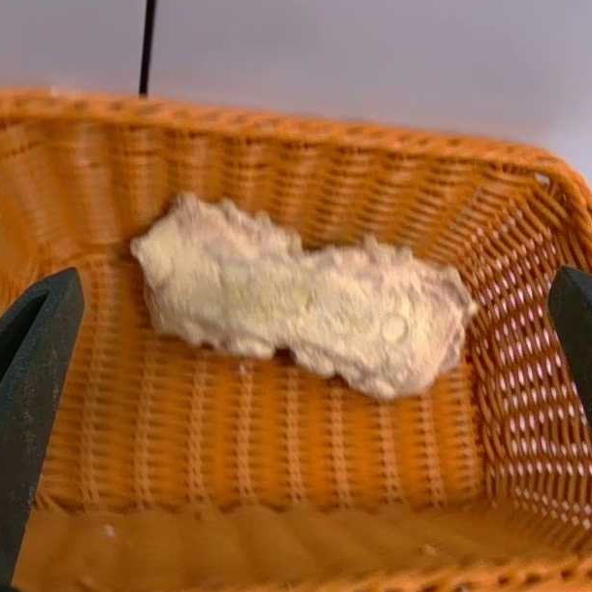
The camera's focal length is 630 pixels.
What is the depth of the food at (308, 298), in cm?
28.4
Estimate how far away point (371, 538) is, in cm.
25.2
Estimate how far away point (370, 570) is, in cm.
21.7
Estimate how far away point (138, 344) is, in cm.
30.1
